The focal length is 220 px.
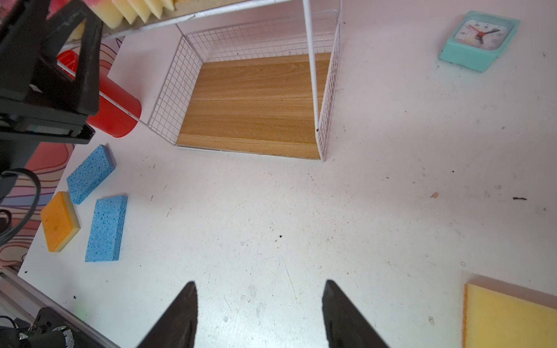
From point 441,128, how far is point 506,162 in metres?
0.075

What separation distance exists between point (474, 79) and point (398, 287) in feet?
0.947

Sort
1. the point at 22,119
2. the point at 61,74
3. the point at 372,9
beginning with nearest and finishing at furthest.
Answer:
the point at 22,119, the point at 61,74, the point at 372,9

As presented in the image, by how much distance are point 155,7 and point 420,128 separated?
345 millimetres

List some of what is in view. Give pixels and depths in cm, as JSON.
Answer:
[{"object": "lowest board", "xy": [253, 106], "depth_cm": 40.0}]

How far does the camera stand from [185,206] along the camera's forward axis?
0.390 meters

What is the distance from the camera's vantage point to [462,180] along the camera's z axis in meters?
0.300

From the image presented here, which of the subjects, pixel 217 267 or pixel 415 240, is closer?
pixel 415 240

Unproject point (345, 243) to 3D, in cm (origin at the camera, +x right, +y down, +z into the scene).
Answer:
(8.9, 8.9, 31.0)

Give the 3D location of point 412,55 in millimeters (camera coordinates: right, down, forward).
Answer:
(210, -177, 366)

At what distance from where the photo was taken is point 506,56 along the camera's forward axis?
33.1 centimetres

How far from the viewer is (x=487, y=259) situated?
272mm

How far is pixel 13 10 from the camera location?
0.329ft

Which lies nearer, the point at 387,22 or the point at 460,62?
the point at 460,62

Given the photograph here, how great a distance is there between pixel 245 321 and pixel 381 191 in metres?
0.257

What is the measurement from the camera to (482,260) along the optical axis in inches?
10.74

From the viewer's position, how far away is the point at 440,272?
0.278 metres

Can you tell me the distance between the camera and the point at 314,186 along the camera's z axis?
0.342m
